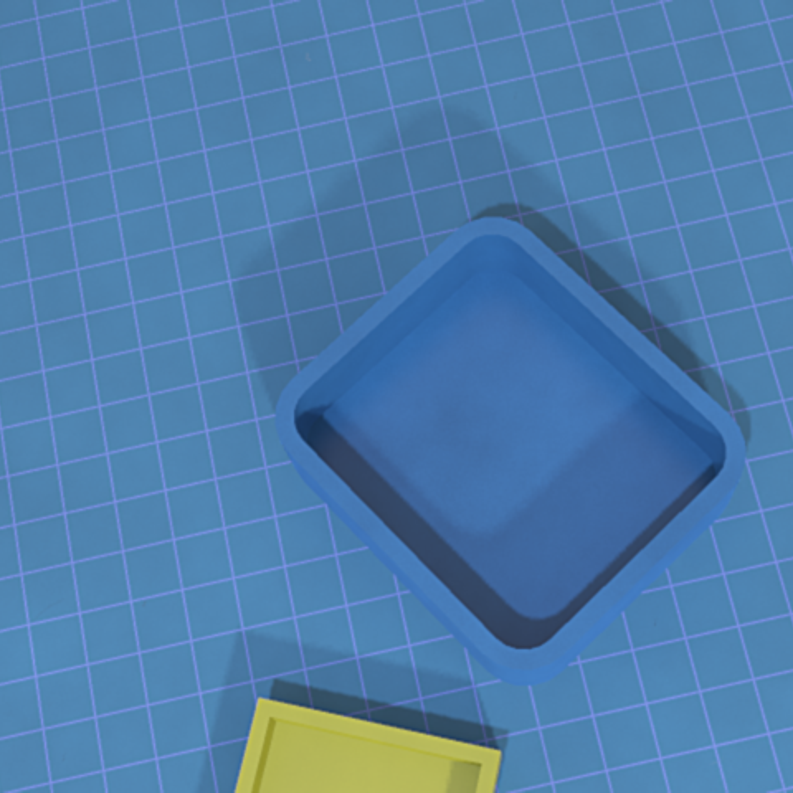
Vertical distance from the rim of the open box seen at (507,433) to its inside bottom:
3.5 cm
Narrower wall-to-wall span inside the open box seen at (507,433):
10.9 cm
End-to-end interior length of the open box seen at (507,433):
12.6 cm
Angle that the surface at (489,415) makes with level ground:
0 deg
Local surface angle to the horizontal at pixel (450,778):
0 deg
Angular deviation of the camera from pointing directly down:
18 deg
